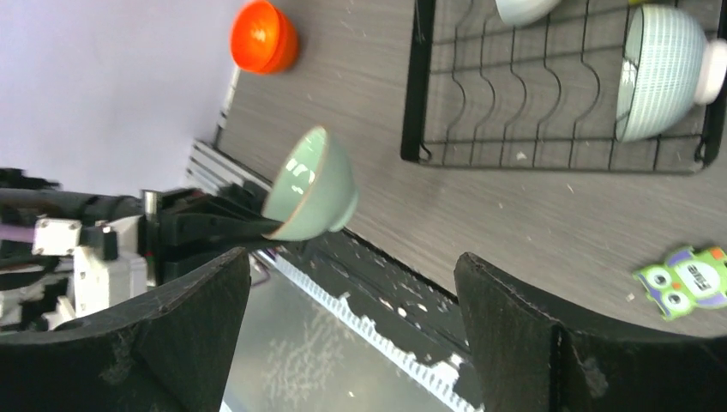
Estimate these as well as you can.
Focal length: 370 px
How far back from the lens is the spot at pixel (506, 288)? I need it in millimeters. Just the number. 98
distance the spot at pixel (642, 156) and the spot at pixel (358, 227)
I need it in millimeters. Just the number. 362
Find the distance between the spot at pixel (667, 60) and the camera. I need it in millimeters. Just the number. 272
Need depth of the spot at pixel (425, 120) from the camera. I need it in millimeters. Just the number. 507
